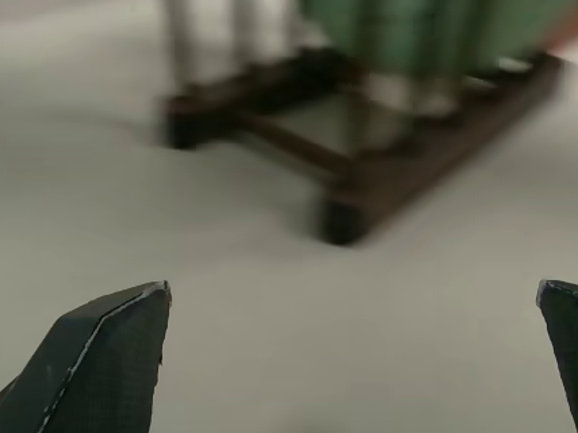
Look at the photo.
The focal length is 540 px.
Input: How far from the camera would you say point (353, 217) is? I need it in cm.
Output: ~21 centimeters.
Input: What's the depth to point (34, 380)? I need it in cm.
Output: ~6 centimeters.
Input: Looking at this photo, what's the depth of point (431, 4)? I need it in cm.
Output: ~22 centimeters.
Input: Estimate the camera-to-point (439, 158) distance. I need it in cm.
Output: ~25 centimeters.
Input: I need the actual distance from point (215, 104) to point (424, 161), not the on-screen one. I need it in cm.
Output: ~11 centimeters.
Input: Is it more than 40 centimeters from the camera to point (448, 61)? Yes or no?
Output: No.
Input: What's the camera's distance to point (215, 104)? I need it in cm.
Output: ~27 centimeters.
